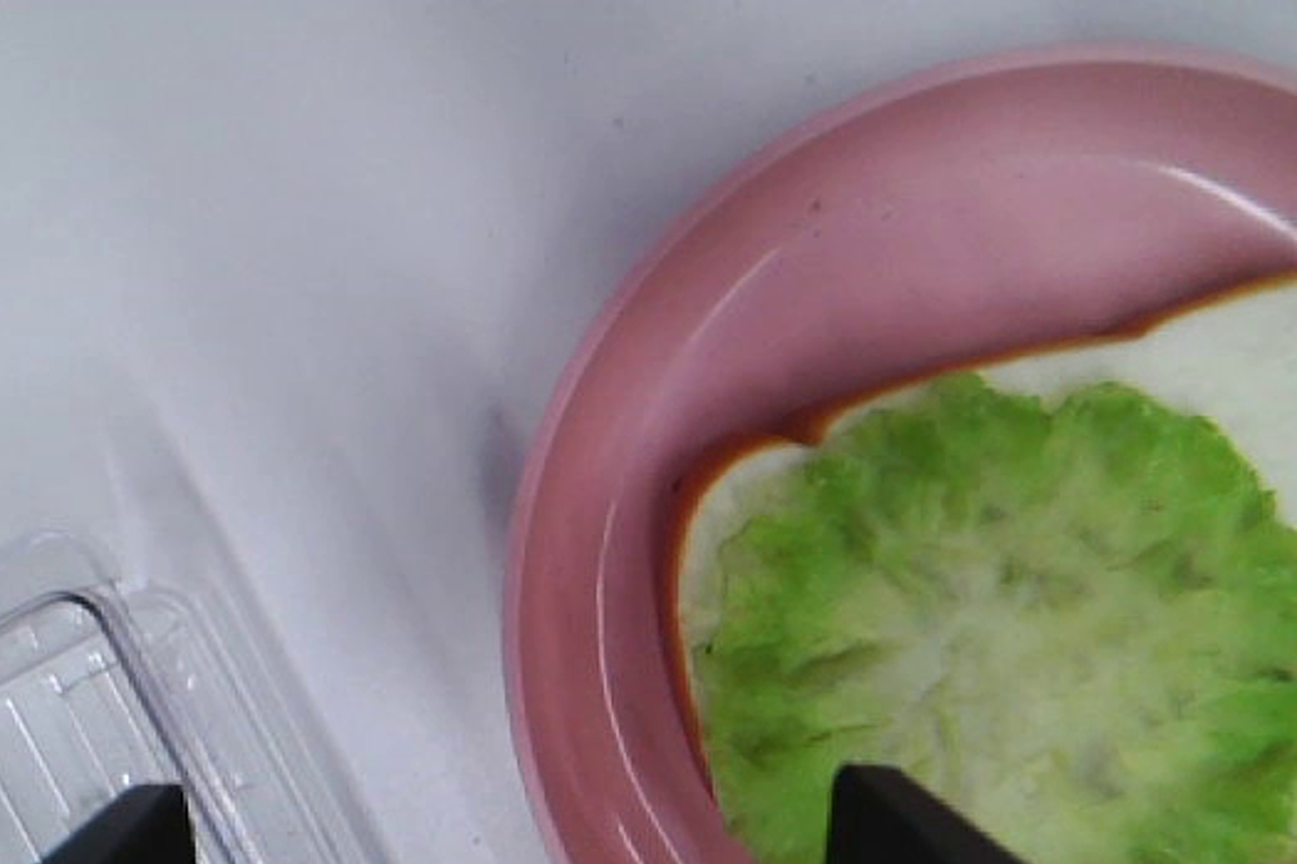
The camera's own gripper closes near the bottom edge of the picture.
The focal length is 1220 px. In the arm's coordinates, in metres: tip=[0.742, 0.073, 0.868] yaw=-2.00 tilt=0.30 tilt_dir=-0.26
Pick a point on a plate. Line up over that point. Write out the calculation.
Plate: at (1018, 199)
Going straight down, the gripper lands at: (518, 668)
Gap right in the picture ≈ 0.095 m
Gap up in the picture ≈ 0.092 m
Picture right, in the arm's axes = (cos(yaw), sin(yaw)) = (cos(-2.00), sin(-2.00)) = (-0.416, -0.909)
Picture up, in the arm's axes = (-sin(yaw), cos(yaw)) = (0.909, -0.416)
Move = gap right × picture right + gap up × picture up = 0.095 × (-0.416, -0.909) + 0.092 × (0.909, -0.416) = (0.044, -0.125) m
New position = tip + move = (0.742, 0.073) + (0.044, -0.125) = (0.786, -0.052) m
Distance to move = √(0.044² + (-0.125)²) = 0.133 m
Lined up to begin with (within 0.02 m)? 0.133 ≥ 0.02, so no
